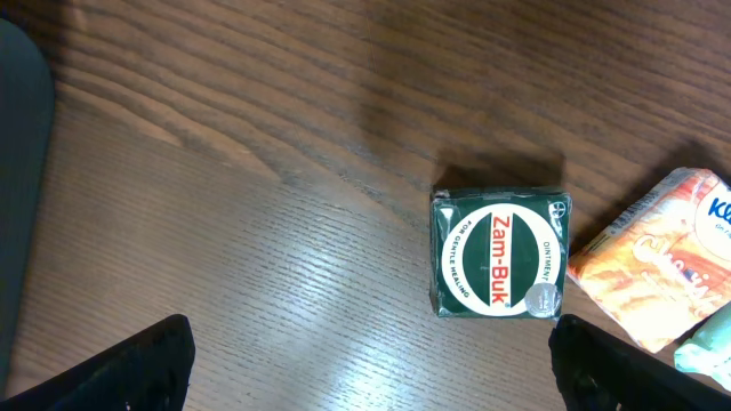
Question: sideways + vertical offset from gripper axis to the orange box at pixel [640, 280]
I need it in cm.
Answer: Move the gripper 12.5 cm right and 3.2 cm down.

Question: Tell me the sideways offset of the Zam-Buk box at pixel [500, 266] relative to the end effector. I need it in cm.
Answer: 6.3 cm right, more or less.

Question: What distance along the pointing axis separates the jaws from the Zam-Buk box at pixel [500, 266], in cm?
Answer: 7.4 cm or so.

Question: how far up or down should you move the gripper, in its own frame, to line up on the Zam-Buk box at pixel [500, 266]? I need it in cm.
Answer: Shift 3.0 cm down.

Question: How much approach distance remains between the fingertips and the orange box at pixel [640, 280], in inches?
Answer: Approximately 2.6 in.

